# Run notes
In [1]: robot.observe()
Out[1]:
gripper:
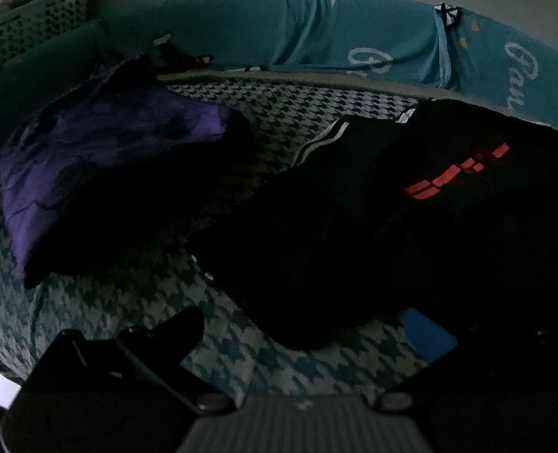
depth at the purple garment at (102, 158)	21.9 cm
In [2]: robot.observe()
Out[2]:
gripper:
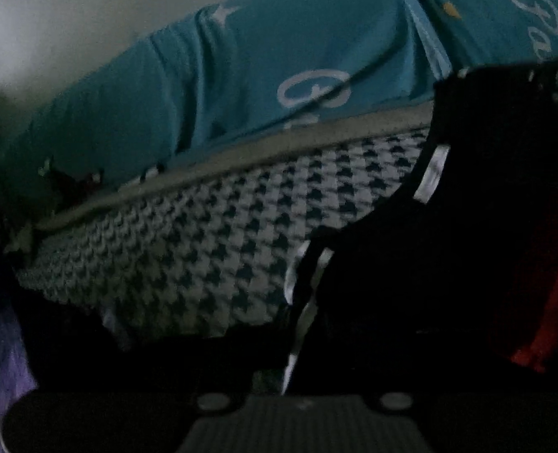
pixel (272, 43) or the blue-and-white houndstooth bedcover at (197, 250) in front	the blue-and-white houndstooth bedcover at (197, 250)
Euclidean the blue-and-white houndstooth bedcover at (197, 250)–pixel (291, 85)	18.9 cm
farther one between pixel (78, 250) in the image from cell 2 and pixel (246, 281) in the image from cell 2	pixel (78, 250) in the image from cell 2
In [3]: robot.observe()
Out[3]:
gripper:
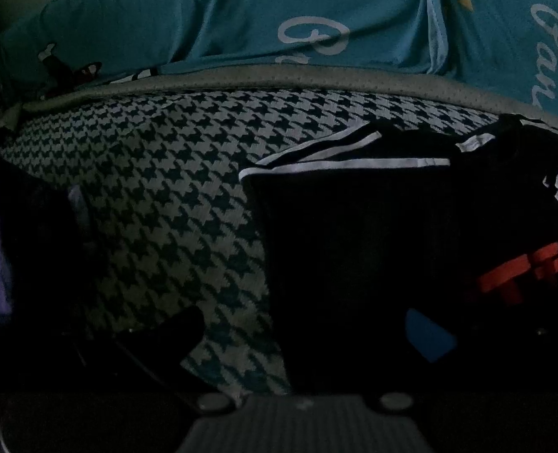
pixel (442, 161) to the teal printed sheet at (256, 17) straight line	25.2 cm
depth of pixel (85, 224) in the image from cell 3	18.2 cm
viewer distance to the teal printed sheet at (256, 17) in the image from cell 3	28.3 cm
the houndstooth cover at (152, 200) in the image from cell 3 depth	21.9 cm
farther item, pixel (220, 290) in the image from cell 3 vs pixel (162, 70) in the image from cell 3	pixel (162, 70) in the image from cell 3
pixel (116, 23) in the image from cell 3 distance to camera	29.7 cm
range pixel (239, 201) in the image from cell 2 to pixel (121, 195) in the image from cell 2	16.9 cm
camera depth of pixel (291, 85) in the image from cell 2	29.7 cm
